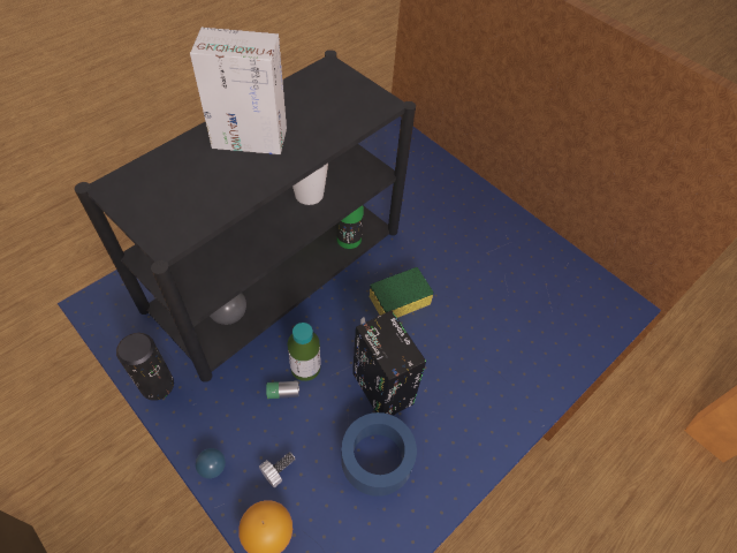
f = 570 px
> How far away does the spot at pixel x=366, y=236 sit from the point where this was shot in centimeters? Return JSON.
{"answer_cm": 112}
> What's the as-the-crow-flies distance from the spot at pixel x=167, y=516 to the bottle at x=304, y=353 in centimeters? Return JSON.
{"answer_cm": 89}
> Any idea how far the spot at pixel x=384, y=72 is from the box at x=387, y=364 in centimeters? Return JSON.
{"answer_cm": 208}
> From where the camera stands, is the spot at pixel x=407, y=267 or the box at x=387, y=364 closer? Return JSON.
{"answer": "box at x=387, y=364"}
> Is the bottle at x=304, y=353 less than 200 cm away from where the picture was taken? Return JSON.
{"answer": true}
